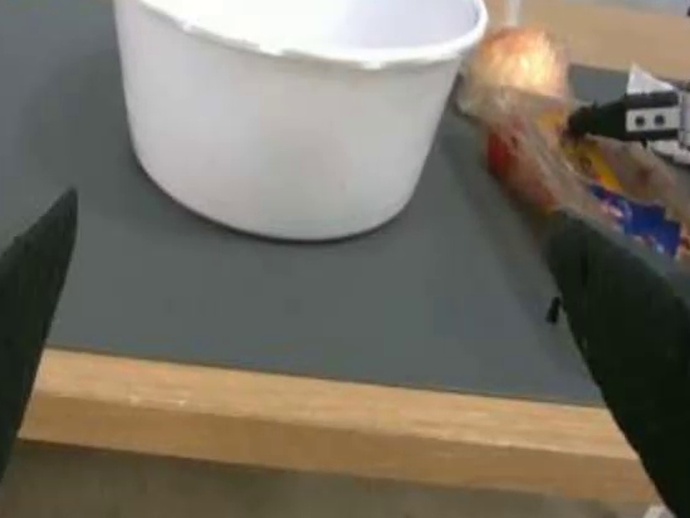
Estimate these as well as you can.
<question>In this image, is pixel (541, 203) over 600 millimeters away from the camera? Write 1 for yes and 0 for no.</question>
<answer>0</answer>
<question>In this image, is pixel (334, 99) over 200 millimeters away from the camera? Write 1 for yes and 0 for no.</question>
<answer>1</answer>
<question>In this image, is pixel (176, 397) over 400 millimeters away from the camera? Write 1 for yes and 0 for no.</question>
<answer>0</answer>
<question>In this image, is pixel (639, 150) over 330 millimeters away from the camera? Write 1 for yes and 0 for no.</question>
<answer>1</answer>
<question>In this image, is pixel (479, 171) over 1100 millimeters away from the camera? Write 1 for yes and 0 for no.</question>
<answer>0</answer>
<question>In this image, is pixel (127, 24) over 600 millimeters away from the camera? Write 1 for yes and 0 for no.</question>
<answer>0</answer>
